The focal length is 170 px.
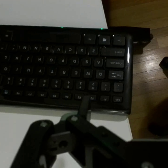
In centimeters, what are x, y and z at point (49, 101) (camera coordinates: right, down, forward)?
(-5.3, 2.7, 27.0)

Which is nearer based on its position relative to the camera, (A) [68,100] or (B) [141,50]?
(A) [68,100]

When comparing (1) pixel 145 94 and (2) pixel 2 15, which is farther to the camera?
(1) pixel 145 94

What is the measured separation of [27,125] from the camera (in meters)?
0.29

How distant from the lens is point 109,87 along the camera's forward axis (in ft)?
0.84

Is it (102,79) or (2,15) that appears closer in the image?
(102,79)

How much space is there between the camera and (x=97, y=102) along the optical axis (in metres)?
0.26

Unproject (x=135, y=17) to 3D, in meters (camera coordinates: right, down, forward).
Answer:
(0.333, -0.429, 1.069)

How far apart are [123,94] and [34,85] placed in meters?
0.14

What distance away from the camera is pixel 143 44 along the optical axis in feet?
3.38

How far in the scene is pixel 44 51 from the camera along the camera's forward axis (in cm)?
28.7

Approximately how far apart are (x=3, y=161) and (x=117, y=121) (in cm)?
19.0

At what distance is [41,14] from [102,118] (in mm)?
217

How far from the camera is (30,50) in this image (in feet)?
0.96

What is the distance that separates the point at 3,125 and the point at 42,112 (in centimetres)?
6.8

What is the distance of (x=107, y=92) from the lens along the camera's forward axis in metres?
0.26

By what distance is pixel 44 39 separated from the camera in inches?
11.52

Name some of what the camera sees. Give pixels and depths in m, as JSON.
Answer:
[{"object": "keyboard", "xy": [42, 61], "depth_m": 0.283}]
